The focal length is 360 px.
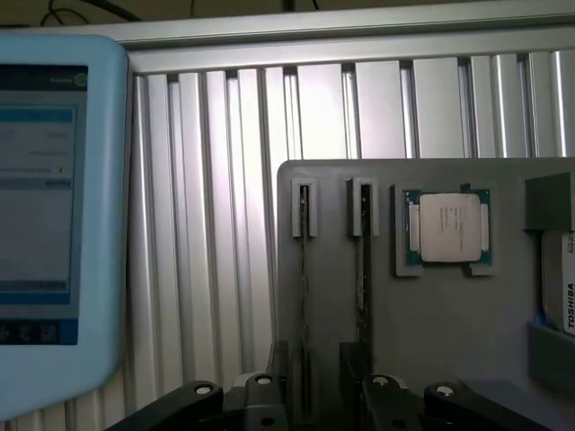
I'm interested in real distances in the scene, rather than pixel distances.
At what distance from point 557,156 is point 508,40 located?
0.087m

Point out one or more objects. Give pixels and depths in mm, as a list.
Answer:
- flat grey plastic holder [449, 341]: 228 mm
- ram [305, 268]: 219 mm
- slatted aluminium table [225, 224]: 241 mm

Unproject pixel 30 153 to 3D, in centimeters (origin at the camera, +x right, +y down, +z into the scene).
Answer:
(-15.3, -3.9, 20.9)

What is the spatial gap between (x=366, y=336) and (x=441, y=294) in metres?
0.057

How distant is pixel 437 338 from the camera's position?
0.749ft

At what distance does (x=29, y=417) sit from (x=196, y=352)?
12.1cm

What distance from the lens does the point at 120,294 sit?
211 mm

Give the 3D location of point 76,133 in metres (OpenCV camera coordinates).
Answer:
(-0.125, -0.052, 0.209)

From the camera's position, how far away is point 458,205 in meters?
0.216

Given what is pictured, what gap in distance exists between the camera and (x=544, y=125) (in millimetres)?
239

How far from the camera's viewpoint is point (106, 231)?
0.671 feet

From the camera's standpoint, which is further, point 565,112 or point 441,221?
point 565,112

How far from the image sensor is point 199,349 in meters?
0.238

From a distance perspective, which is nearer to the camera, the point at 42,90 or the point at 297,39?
the point at 42,90

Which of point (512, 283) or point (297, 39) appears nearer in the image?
point (512, 283)

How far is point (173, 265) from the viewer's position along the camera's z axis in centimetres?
24.0

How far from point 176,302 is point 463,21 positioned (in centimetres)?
27.4

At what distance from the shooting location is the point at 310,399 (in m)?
0.209
